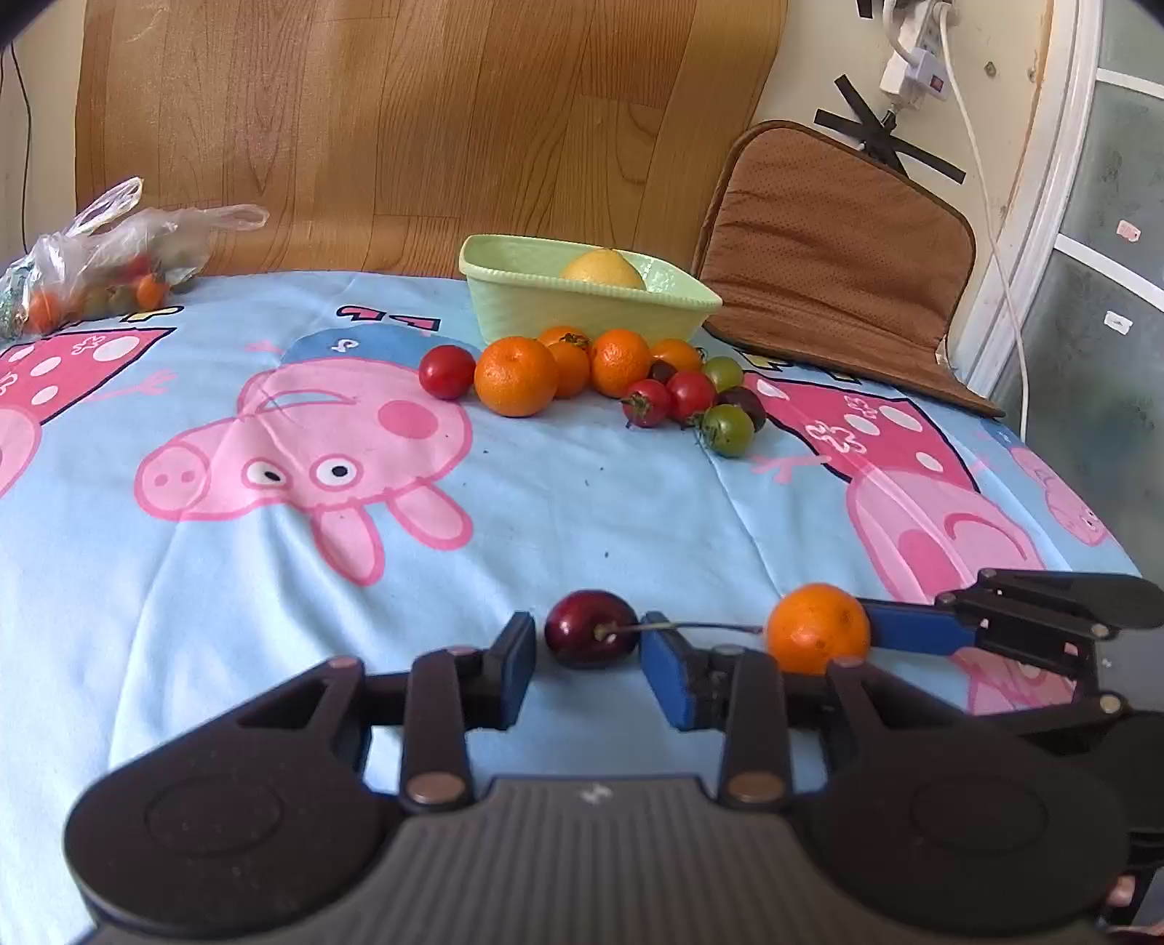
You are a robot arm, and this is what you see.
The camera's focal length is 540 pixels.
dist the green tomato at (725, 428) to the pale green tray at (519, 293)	14.2 cm
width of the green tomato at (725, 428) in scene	2.8 cm
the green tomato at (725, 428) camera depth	26.5 cm
